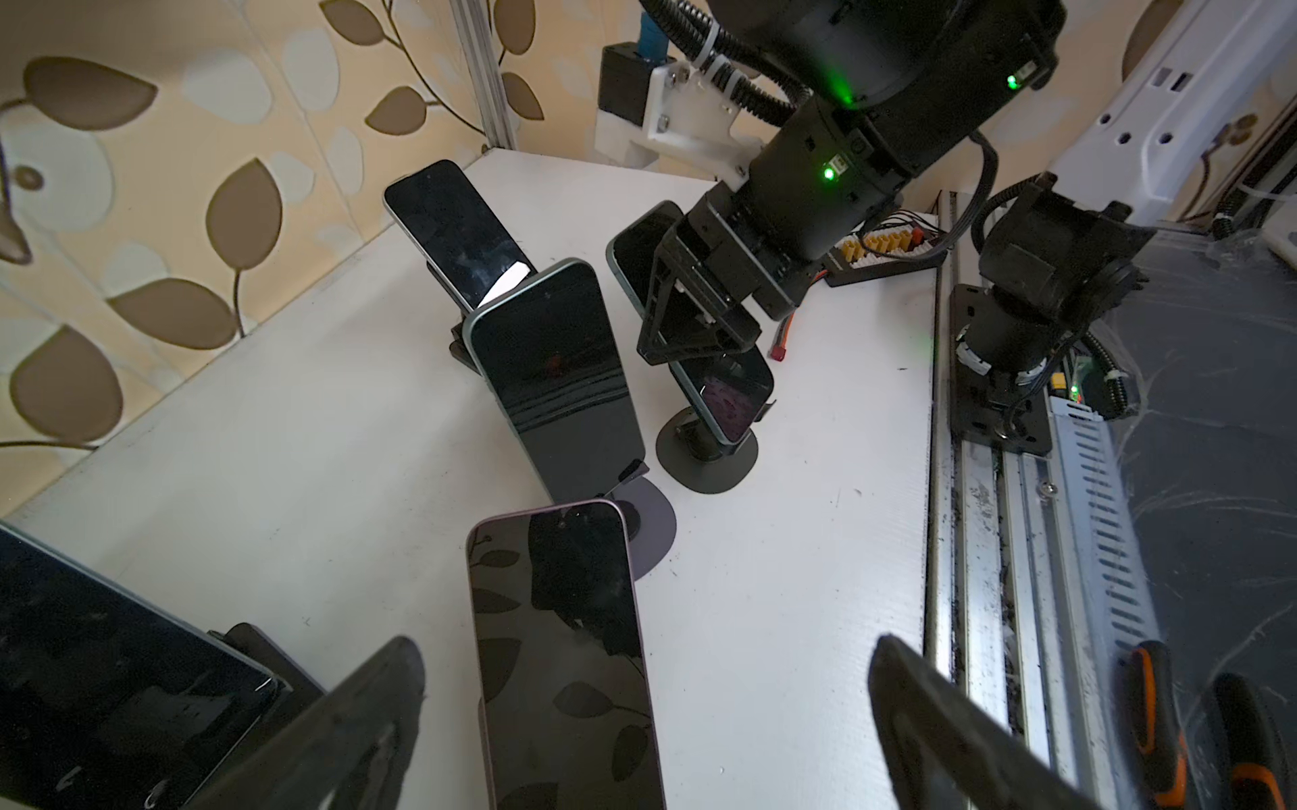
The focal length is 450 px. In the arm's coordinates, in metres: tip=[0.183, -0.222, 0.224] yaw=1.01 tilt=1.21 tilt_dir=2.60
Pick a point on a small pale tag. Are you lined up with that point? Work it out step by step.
Small pale tag: pixel (842, 166)
Spot straight below the gripper: (671, 773)
Offset right in the picture ≈ 0.085 m
Offset up in the picture ≈ 0.174 m
Picture right, in the arm's axes = (cos(yaw), sin(yaw)) = (cos(1.01), sin(1.01)) = (0.532, 0.847)
Picture up, in the arm's axes = (-sin(yaw), cos(yaw)) = (-0.847, 0.532)
Move = offset right × picture right + offset up × picture up = 0.085 × (0.532, 0.847) + 0.174 × (-0.847, 0.532) = (-0.102, 0.165) m
Target = tip + move = (0.183, -0.222) + (-0.102, 0.165) = (0.081, -0.057) m
Length of the move = √((-0.102)² + 0.165²) = 0.194 m
Lined up (within 0.02 m)? 0.194 ≥ 0.02, so no
